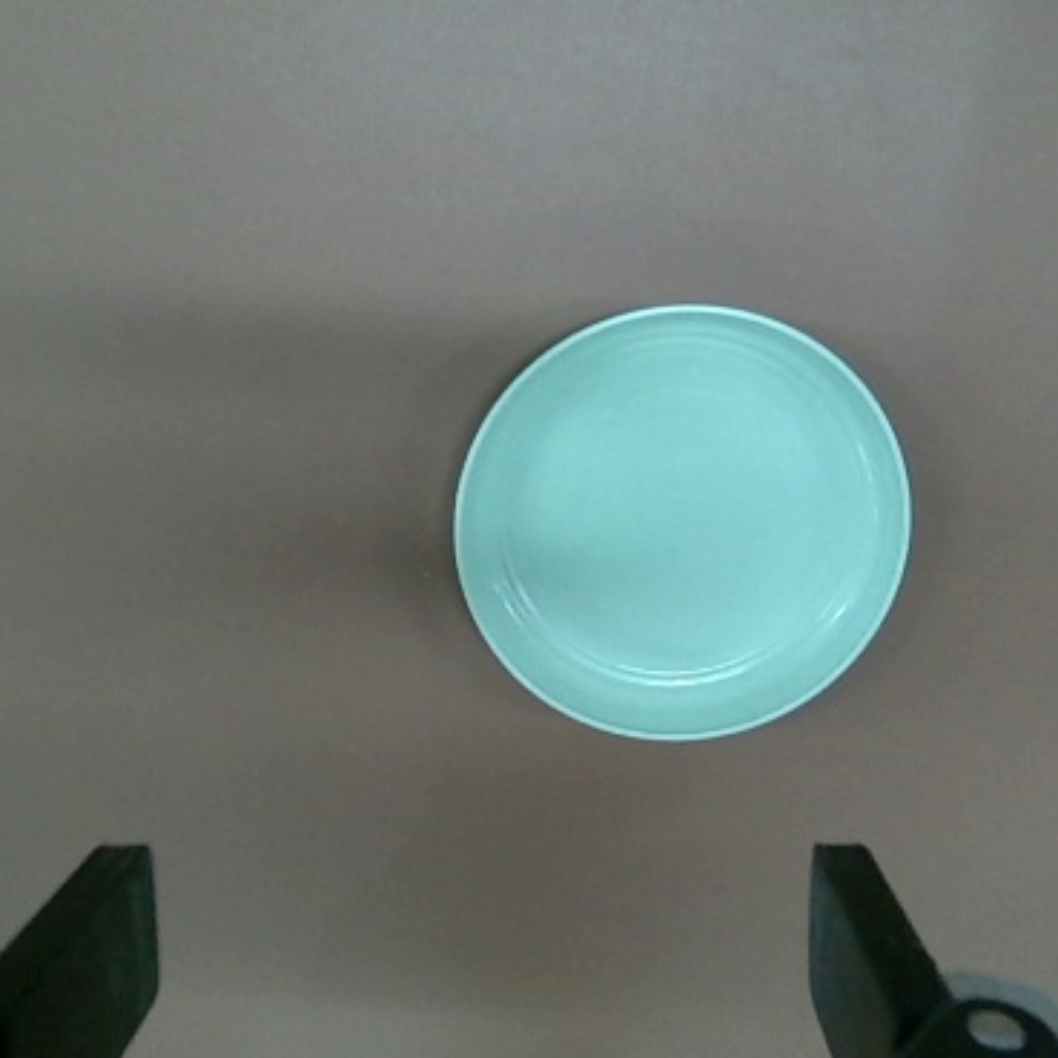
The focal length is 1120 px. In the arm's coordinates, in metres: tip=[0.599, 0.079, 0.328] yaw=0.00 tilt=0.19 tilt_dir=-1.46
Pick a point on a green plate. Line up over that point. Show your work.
Green plate: pixel (683, 529)
Going straight down, the gripper lands at: (514, 396)
Offset right in the image ~ 0.073 m
Offset up in the image ~ -0.067 m
Image right, in the arm's axes = (cos(yaw), sin(yaw)) = (cos(0.00), sin(0.00)) = (1.000, 0.000)
Image up, in the arm's axes = (-sin(yaw), cos(yaw)) = (0.000, 1.000)
Move = offset right * image right + offset up * image up = 0.073 * (1.000, 0.000) + (-0.067) * (0.000, 1.000) = (0.073, -0.067) m
Target = tip + move = (0.599, 0.079) + (0.073, -0.067) = (0.672, 0.012) m
Distance to move = sqrt(0.073**2 + (-0.067)**2) = 0.099 m
Lined up already (within 0.02 m)? 0.099 >= 0.02, so no
